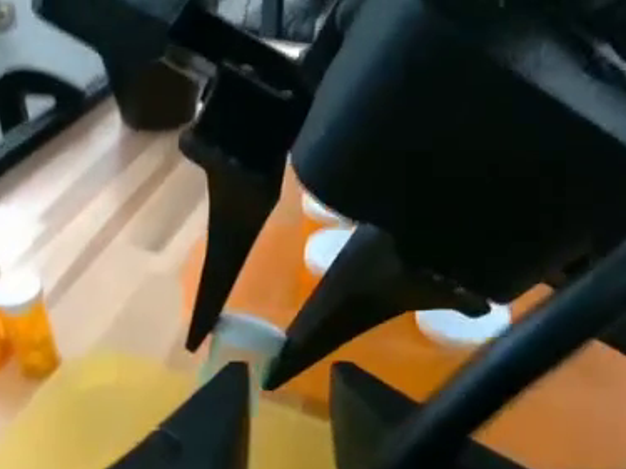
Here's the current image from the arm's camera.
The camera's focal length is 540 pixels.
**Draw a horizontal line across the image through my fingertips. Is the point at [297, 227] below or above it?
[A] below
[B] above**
[B] above

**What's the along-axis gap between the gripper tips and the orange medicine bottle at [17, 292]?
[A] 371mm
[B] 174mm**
[B] 174mm

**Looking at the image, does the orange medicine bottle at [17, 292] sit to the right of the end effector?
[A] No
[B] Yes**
[A] No

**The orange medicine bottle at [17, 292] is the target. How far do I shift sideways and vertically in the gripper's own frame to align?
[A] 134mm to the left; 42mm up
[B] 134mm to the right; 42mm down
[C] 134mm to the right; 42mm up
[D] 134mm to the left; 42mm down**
[D] 134mm to the left; 42mm down

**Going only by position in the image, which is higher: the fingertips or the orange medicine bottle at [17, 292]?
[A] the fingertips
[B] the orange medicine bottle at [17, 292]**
[B] the orange medicine bottle at [17, 292]

